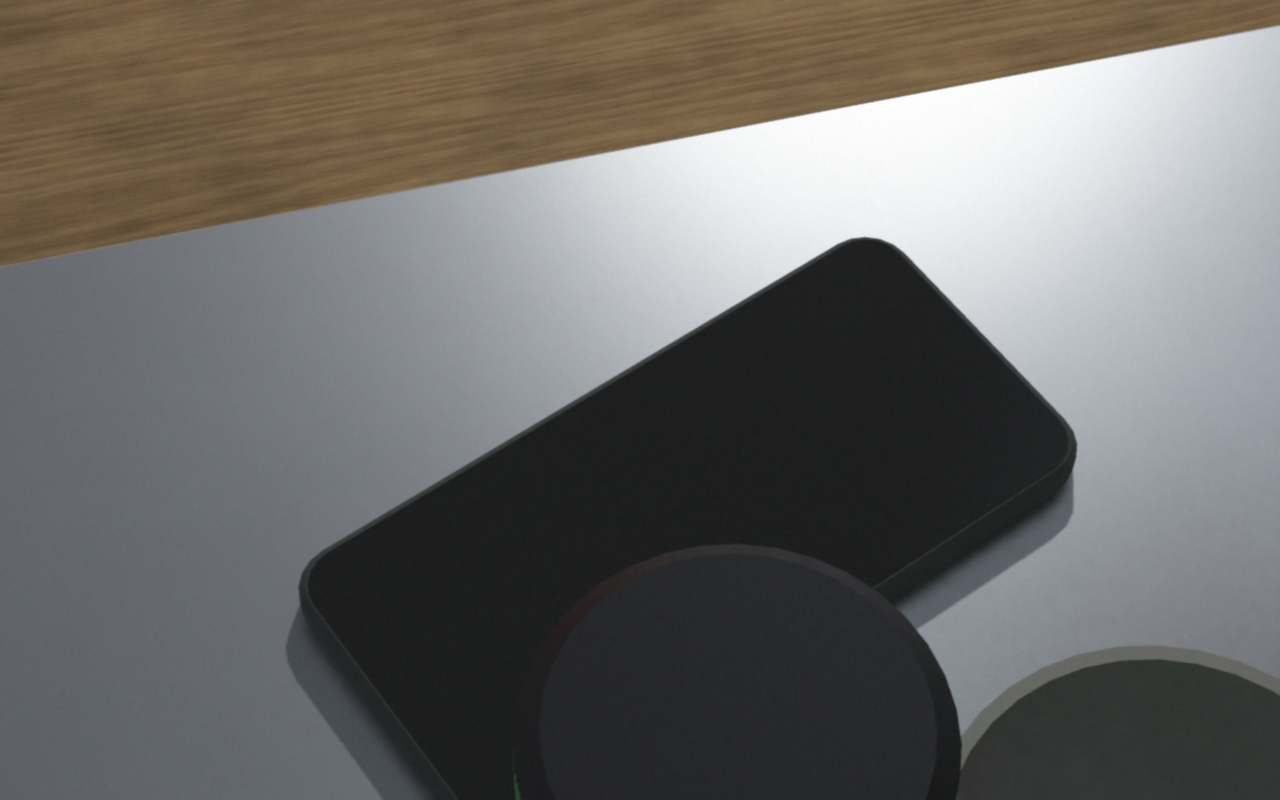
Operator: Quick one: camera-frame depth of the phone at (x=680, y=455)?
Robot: 21.4 inches.
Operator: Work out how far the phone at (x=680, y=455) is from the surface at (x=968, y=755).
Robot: 3.6 inches.
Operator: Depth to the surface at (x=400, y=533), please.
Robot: 21.0 inches.
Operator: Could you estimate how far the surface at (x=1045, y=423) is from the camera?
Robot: 21.6 inches.
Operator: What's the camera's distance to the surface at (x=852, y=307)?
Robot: 22.2 inches.
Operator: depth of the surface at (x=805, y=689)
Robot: 15.2 inches.
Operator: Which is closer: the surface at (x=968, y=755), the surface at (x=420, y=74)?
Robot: The surface at (x=968, y=755).
